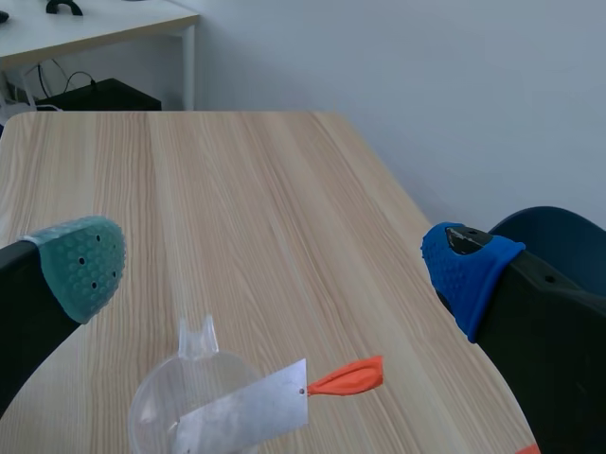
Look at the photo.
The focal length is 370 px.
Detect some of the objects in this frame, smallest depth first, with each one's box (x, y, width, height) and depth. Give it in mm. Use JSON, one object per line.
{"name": "clear plastic cup", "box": [128, 316, 132, 138], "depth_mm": 299}
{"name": "white desk", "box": [0, 0, 199, 110], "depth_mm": 952}
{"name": "black box", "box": [36, 79, 126, 32], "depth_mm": 1419}

